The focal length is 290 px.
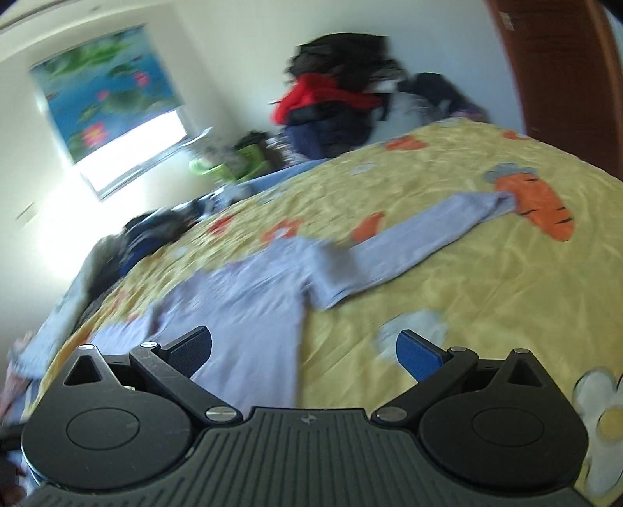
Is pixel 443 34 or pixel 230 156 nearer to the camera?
pixel 443 34

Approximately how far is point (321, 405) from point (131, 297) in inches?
26.39

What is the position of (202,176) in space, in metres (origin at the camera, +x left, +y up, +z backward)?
(1.030, 0.826, -2.598)

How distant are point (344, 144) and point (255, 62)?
5.102 feet

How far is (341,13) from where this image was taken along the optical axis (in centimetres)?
159.8

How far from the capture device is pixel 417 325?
10.61 inches

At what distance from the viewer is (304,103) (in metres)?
1.553

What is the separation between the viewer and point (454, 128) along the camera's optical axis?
669mm

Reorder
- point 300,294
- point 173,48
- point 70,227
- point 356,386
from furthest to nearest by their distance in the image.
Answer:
point 173,48 > point 70,227 > point 300,294 > point 356,386

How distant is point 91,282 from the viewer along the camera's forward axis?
41.17 inches

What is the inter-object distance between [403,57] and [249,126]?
178.0cm

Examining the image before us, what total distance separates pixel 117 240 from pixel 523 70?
269.6 centimetres

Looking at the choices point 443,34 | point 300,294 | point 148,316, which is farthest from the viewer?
point 443,34

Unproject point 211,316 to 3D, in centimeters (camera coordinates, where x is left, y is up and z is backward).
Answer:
(15.7, -8.8, -44.5)

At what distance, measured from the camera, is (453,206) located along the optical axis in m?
0.392

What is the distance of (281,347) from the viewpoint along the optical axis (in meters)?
0.321

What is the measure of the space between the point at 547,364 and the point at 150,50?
333.2cm

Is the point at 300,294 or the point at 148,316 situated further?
the point at 148,316

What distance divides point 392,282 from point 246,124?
299.7 centimetres

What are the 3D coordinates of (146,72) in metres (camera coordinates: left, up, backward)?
(1.541, 1.796, -2.012)

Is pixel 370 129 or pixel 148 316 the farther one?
pixel 370 129

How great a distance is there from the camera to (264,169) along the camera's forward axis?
97.86 inches

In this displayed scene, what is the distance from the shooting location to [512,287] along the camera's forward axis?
0.241 metres
